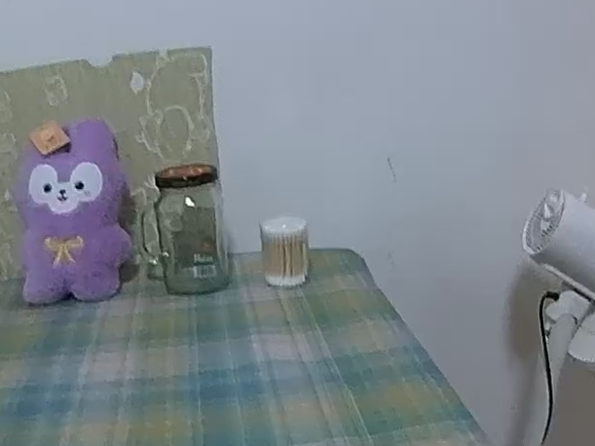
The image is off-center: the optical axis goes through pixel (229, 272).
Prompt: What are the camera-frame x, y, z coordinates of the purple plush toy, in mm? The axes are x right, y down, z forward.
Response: [-178, -88, 675]

